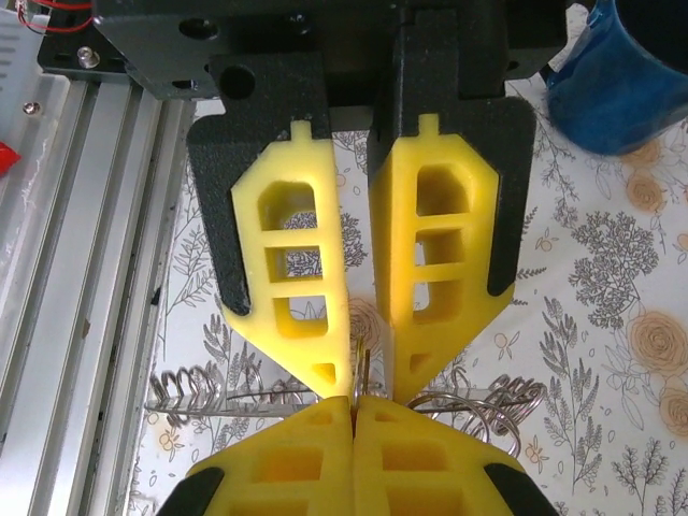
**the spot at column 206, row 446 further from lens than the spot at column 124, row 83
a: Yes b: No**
b

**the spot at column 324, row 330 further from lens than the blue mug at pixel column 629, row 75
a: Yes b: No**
b

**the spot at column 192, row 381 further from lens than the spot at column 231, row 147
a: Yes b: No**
a

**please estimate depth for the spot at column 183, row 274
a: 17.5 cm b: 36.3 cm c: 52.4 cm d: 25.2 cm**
d

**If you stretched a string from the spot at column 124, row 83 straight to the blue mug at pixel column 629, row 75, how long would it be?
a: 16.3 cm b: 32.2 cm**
b

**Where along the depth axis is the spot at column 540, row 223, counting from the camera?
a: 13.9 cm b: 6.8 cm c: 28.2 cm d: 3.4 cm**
c

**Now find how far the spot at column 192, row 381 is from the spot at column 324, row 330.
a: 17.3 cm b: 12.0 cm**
a

